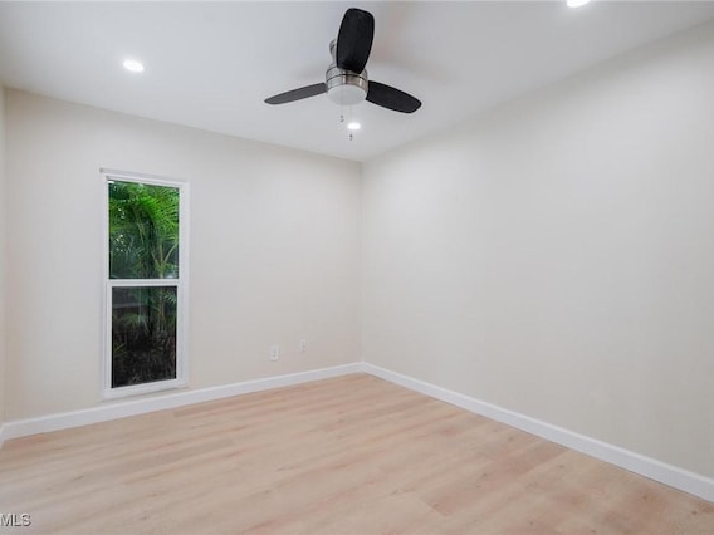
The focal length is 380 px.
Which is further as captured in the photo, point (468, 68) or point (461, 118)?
point (461, 118)

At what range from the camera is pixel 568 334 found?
8.90ft

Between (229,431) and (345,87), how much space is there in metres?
2.53

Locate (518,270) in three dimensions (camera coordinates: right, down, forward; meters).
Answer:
(1.25, 0.02, 3.03)

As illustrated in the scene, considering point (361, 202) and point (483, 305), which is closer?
point (483, 305)

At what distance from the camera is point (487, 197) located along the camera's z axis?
3.27 m

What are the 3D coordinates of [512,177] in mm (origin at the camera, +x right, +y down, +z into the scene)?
(1227, -713, 3084)

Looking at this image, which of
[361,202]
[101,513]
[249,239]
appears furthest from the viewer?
[361,202]

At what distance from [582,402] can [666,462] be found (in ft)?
1.65

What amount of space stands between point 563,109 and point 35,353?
13.9 feet

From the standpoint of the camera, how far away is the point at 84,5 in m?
1.91

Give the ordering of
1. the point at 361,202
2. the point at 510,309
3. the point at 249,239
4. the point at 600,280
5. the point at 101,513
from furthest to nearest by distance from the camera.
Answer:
1. the point at 361,202
2. the point at 249,239
3. the point at 510,309
4. the point at 600,280
5. the point at 101,513

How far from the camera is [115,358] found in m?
3.18

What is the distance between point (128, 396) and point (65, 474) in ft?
3.23

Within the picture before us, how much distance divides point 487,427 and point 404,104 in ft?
8.08

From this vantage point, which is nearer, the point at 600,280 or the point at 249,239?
the point at 600,280

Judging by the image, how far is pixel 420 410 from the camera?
3376 millimetres

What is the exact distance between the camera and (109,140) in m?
3.10

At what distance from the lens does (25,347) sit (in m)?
2.77

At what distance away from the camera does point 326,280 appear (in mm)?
4366

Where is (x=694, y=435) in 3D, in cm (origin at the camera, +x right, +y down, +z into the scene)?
(186, 92, 217)

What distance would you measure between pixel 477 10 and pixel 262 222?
263 centimetres

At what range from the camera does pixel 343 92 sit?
2206mm
